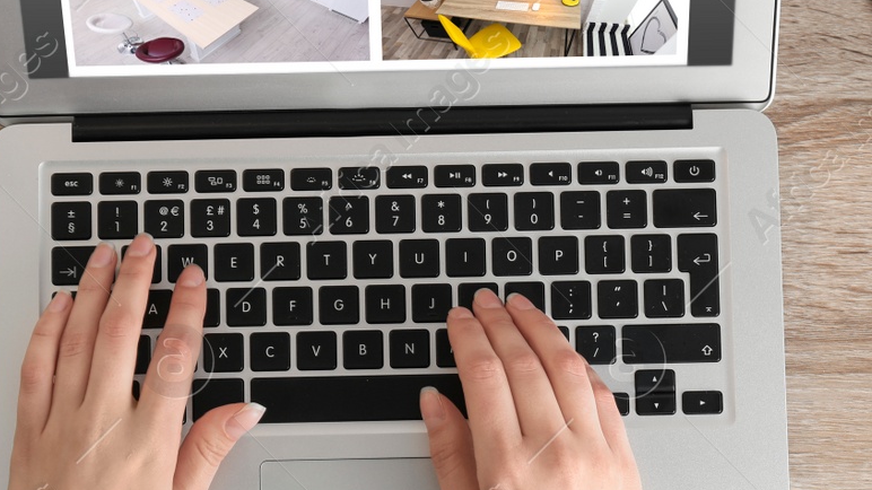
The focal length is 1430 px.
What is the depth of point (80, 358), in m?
0.557
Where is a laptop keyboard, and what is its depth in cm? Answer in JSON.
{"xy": [402, 272], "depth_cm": 56.7}
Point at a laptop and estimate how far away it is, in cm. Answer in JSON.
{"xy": [398, 97], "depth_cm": 57.6}
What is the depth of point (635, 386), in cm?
55.9
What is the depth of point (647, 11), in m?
0.565
